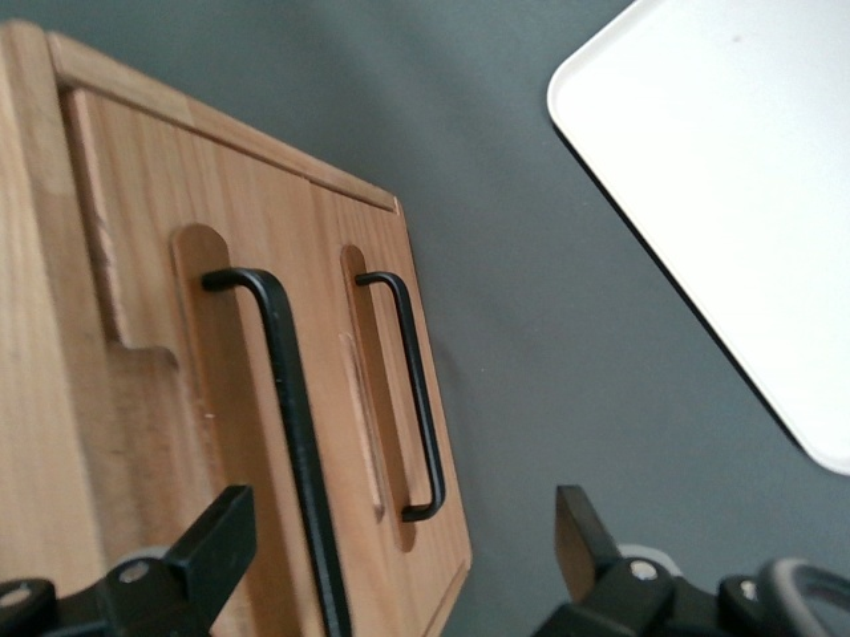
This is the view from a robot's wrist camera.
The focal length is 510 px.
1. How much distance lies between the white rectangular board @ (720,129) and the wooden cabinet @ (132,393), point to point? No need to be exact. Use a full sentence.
The Euclidean distance from the white rectangular board @ (720,129) to the wooden cabinet @ (132,393) measures 41 cm.
